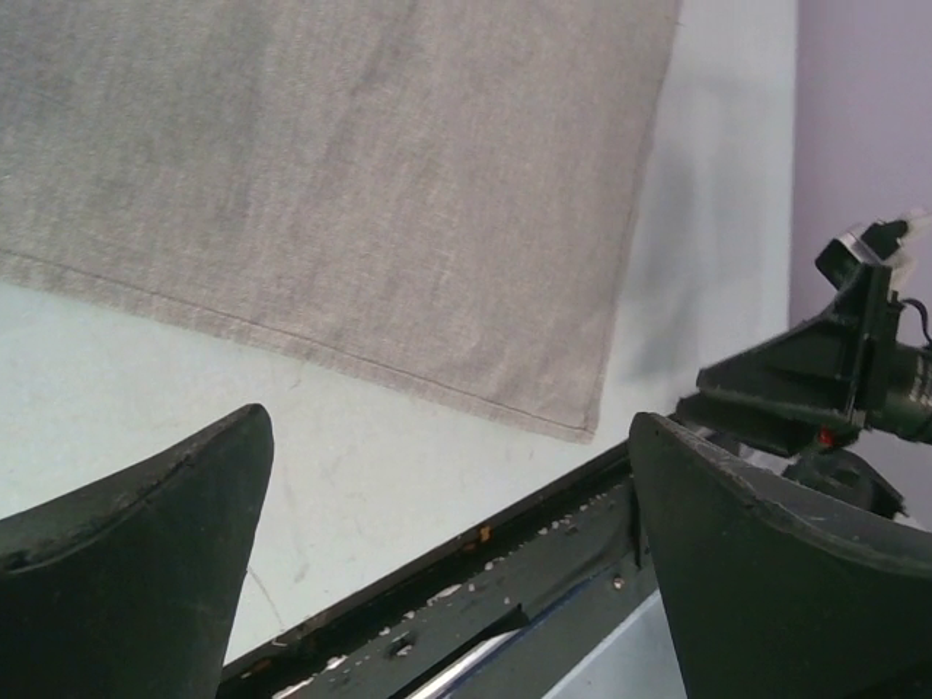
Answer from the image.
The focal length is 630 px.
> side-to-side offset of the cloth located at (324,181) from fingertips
55 millimeters left
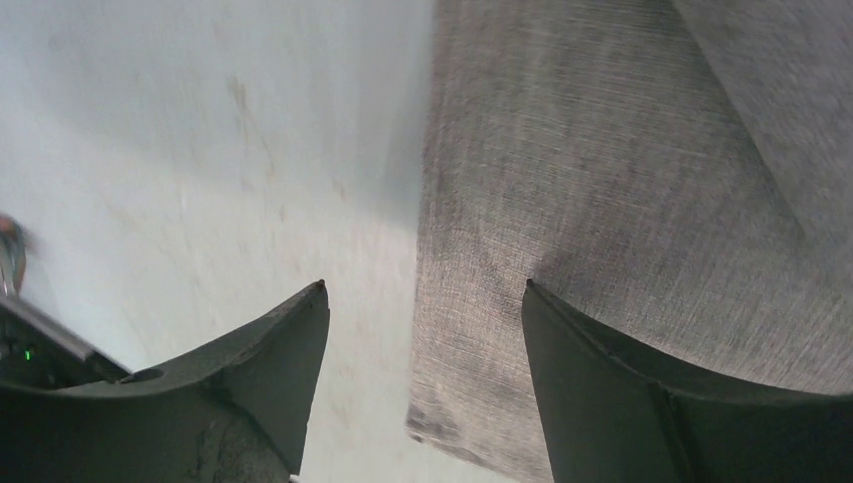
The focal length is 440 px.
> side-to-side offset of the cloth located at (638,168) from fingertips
59 millimeters right
